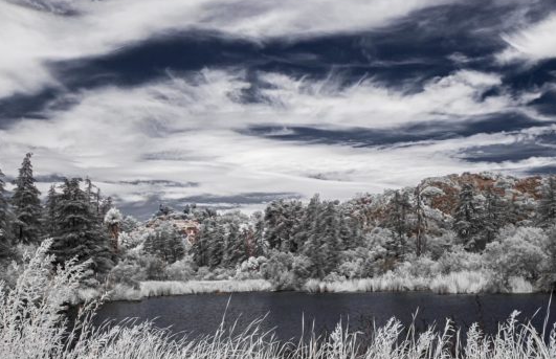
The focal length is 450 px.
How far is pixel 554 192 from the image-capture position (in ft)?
202

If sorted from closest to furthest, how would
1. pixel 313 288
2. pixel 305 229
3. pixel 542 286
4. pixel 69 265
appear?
pixel 69 265, pixel 542 286, pixel 313 288, pixel 305 229

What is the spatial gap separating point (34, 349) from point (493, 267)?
40.2 m

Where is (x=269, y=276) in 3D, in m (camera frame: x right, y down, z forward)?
(-0.97, 12.53, 57.25)

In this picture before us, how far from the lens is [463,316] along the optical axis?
21531 mm

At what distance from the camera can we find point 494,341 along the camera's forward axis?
5618 mm

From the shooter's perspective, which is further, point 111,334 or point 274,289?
point 274,289

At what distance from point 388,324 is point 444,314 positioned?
1985cm

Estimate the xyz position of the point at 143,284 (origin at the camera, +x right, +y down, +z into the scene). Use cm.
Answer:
(-1458, 1159, 5034)

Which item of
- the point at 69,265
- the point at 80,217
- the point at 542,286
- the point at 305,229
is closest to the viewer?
the point at 69,265

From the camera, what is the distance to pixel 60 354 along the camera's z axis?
557 cm

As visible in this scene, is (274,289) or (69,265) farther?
(274,289)

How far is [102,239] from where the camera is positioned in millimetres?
42819

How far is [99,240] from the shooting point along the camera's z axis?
1676 inches

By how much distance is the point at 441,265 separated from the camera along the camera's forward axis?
45740 mm

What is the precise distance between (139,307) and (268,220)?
39.4 metres

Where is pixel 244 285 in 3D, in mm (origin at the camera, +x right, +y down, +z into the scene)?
(-3985, 12990, 54887)

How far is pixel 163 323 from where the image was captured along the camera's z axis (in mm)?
25865

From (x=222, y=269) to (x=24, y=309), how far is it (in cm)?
6582

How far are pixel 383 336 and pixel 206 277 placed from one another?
6395 cm

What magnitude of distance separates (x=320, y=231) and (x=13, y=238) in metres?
34.0

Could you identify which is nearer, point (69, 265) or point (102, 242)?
point (69, 265)

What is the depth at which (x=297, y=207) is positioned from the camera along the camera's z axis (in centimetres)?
7460
